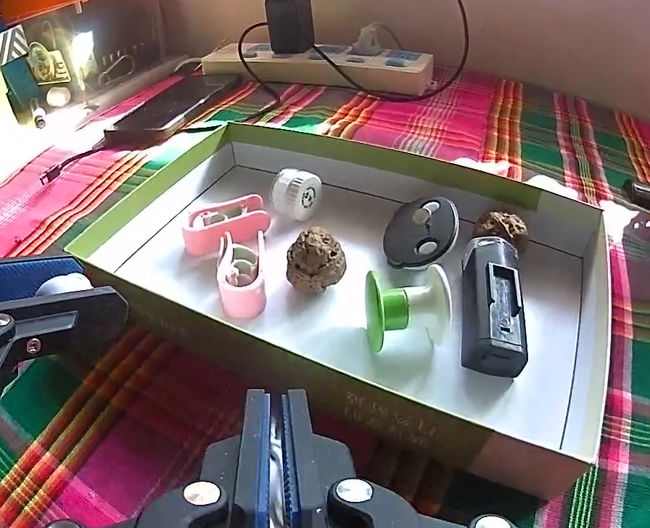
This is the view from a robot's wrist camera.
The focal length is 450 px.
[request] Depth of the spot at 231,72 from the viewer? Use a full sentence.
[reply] The z-distance from the camera to the spot at 231,72 is 45.9 cm.
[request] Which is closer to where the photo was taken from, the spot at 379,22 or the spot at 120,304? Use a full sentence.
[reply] Between the spot at 120,304 and the spot at 379,22, the nearer to the camera turns out to be the spot at 120,304.
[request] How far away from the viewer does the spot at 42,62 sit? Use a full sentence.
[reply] Measured from the camera, the spot at 42,62 is 47.4 cm away.
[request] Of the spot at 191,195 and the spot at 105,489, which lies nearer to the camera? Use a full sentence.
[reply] Measured from the camera, the closer of the spot at 191,195 and the spot at 105,489 is the spot at 105,489.
